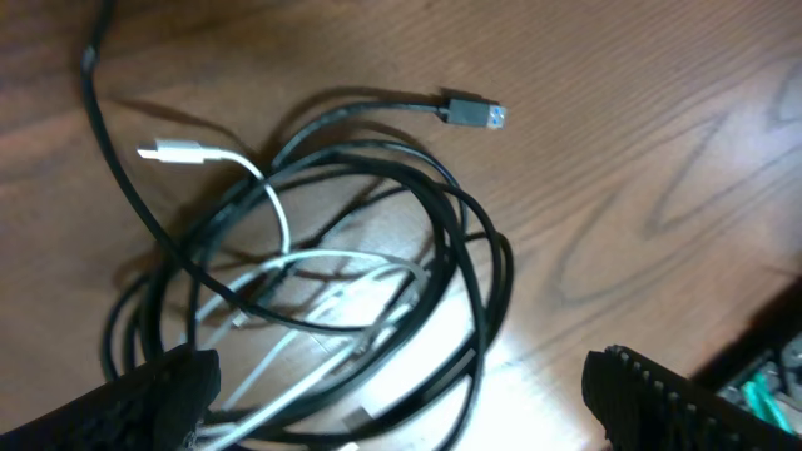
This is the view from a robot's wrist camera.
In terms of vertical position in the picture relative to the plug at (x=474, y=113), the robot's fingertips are further down.
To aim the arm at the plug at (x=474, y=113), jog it 1.6 inches right and 1.1 inches up.
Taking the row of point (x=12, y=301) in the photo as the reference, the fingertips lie below it.
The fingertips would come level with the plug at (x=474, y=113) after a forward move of 6.5 inches.
